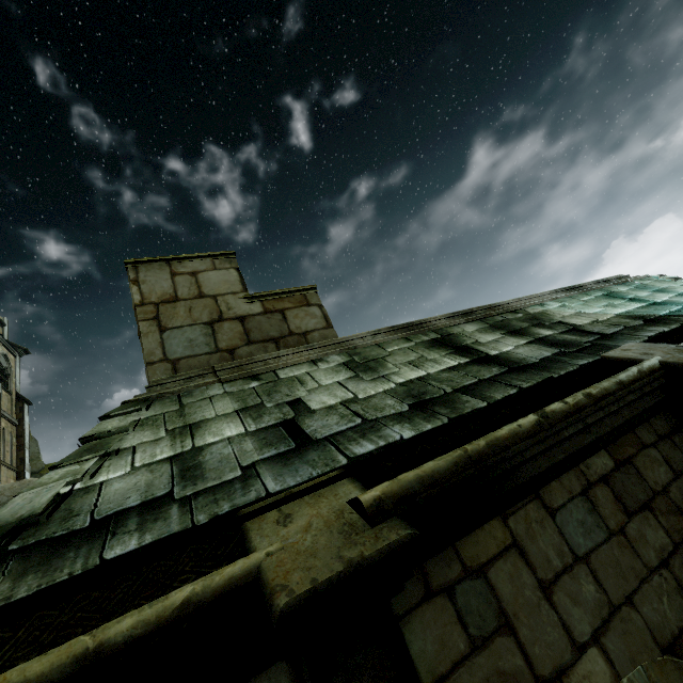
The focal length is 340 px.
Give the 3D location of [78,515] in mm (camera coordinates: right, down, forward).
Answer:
(-1478, 980, 1919)

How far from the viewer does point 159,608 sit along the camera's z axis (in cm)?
140

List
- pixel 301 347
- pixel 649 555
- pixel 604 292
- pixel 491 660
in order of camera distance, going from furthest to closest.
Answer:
pixel 604 292
pixel 301 347
pixel 649 555
pixel 491 660

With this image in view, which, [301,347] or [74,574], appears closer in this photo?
[74,574]

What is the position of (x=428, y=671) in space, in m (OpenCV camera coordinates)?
(0.42, 1.58, 1.63)

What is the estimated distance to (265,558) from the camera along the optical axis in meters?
1.59

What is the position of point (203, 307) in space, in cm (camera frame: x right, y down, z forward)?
(-169, -41, 417)

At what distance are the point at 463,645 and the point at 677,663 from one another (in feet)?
4.54

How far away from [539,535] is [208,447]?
2291mm

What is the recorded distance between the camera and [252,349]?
4.05m

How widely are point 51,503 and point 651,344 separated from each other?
5373 mm

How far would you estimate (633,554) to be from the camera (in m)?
2.28

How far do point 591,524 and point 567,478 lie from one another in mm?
299

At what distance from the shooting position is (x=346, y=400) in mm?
3035

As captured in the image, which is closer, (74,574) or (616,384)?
(74,574)

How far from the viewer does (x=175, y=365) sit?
3693mm

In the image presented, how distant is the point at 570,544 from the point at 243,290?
4101 mm

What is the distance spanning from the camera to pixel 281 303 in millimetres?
4531

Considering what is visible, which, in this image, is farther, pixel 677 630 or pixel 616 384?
pixel 616 384

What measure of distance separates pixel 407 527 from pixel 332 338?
118 inches

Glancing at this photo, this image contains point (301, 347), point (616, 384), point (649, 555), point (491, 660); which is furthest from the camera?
point (301, 347)

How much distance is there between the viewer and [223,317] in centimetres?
418

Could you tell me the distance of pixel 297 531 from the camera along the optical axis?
5.71ft
